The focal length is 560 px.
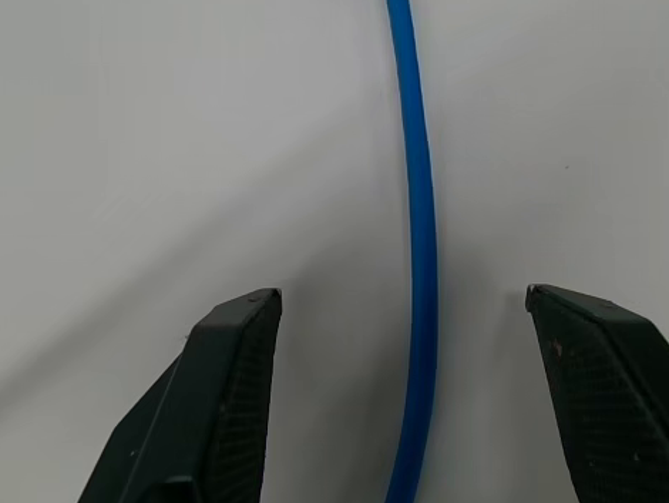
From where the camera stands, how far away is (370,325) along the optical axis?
114mm

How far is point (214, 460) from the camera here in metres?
0.063

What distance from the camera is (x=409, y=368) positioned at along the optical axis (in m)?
0.112

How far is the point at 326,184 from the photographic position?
0.124 metres

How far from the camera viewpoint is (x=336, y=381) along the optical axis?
0.111 meters

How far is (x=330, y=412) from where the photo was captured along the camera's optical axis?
0.109 m

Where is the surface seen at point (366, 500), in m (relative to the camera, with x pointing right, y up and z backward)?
(0.006, -0.046, -0.103)

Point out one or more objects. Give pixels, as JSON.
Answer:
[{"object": "pale beige table", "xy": [73, 100]}]

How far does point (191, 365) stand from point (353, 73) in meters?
0.084

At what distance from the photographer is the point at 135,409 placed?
0.225 ft

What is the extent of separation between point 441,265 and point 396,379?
0.082ft

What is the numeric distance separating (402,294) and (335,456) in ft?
0.113

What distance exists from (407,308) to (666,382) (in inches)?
2.20

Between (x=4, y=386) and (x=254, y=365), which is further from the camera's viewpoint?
(x=4, y=386)

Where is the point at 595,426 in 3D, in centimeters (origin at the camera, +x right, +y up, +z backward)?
(3.5, -2.3, -7.4)

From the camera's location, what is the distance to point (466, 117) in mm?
124

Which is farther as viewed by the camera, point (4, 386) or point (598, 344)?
point (4, 386)
